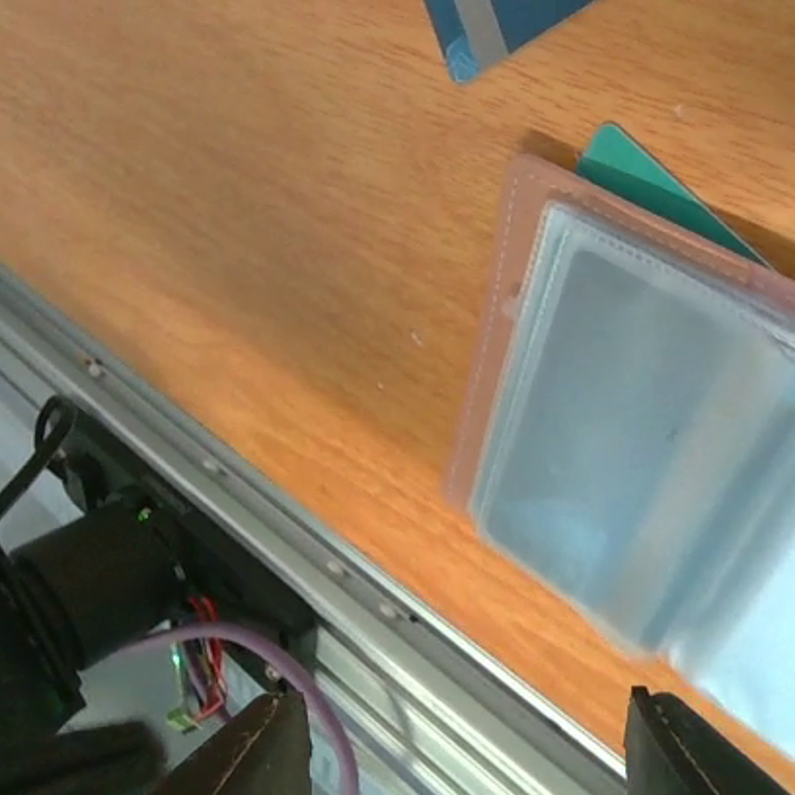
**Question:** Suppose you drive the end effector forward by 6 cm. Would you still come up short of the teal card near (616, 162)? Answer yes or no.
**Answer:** Yes.

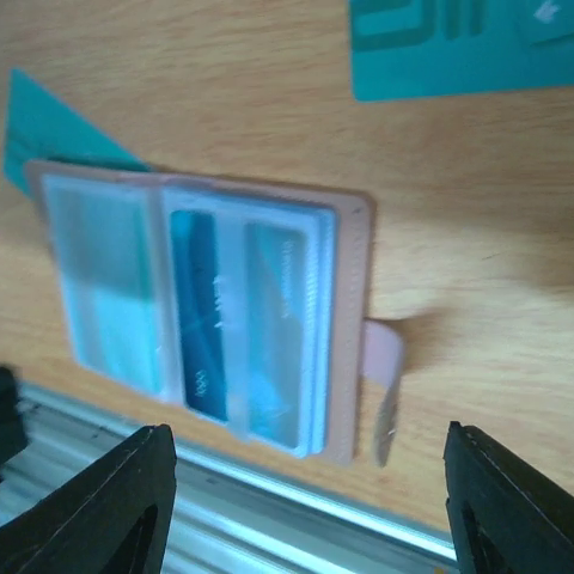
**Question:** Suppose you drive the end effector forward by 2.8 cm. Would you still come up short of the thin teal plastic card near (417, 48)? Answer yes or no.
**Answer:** Yes.

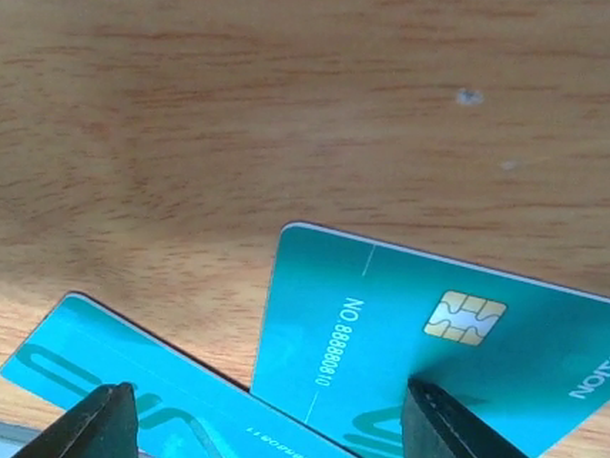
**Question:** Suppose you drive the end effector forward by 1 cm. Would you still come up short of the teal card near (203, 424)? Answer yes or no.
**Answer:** Yes.

